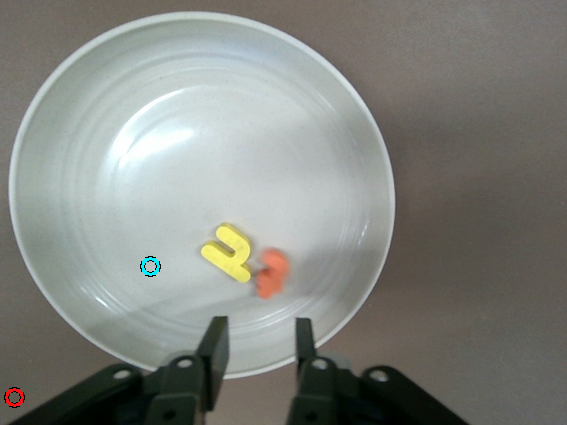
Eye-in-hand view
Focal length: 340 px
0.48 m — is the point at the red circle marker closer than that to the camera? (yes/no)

yes

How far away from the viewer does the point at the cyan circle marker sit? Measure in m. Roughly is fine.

0.21

